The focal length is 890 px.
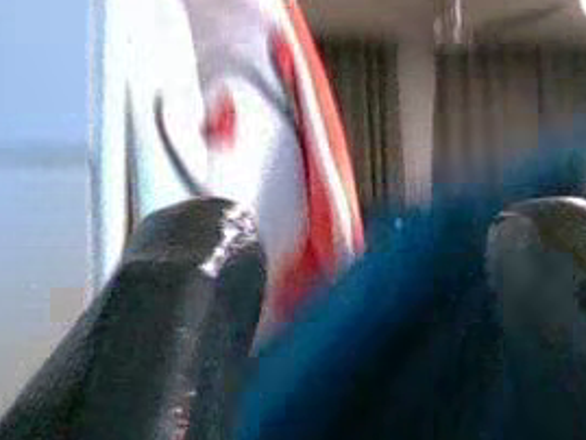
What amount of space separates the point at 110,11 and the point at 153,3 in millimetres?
88

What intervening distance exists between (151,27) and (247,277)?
0.39 meters

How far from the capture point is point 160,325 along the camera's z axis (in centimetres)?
7.1

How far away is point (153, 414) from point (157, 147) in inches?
15.03

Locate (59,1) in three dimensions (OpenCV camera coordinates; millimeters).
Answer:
(-97, -91, 364)

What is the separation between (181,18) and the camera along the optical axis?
0.47 metres

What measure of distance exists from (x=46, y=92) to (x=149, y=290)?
0.31 metres

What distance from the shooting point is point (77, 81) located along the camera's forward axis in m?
0.37

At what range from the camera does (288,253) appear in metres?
0.46

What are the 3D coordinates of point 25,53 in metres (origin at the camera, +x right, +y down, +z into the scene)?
(-0.110, -0.068, 0.359)

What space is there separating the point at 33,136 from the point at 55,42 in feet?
0.13

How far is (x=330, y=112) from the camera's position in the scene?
0.49m

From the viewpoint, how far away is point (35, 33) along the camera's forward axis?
1.183 ft

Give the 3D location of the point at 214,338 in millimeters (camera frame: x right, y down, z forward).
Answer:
(-6, 10, 73)

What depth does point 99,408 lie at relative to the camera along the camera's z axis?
2.54 inches

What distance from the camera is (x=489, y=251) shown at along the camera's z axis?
0.11 m

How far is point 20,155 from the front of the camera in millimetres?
358

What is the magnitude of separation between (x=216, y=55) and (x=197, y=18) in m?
0.02
